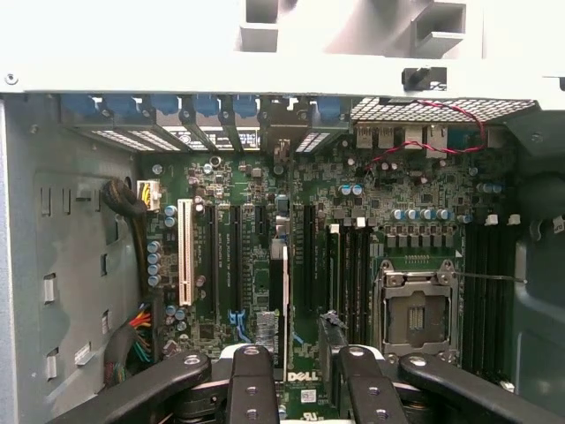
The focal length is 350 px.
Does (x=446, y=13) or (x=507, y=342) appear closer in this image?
(x=446, y=13)

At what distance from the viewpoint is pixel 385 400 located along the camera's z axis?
0.08 meters

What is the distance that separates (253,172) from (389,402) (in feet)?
0.75

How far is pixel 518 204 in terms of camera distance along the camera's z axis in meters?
0.30

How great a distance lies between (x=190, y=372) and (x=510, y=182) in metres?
0.32

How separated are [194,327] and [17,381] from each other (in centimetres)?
15.3

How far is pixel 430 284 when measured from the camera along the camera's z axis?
30.1cm

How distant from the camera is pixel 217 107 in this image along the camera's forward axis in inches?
6.89

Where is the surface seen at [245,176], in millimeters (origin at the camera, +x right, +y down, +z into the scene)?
(-30, -33, 291)

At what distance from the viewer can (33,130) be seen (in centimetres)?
15.8

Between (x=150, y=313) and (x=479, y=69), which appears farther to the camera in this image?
(x=150, y=313)

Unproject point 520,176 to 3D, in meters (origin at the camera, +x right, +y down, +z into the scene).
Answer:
(0.207, -0.035, 0.299)

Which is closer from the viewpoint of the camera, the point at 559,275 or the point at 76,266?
the point at 76,266

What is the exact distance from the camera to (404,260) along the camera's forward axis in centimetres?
30.2

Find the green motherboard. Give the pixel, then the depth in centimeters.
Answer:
(229, 220), 28.9 centimeters

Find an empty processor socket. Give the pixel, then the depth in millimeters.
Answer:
(414, 309), 303 millimeters

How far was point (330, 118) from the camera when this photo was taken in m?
0.18

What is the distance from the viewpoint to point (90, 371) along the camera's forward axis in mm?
208

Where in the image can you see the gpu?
[280, 309]

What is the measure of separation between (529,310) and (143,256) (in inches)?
13.02
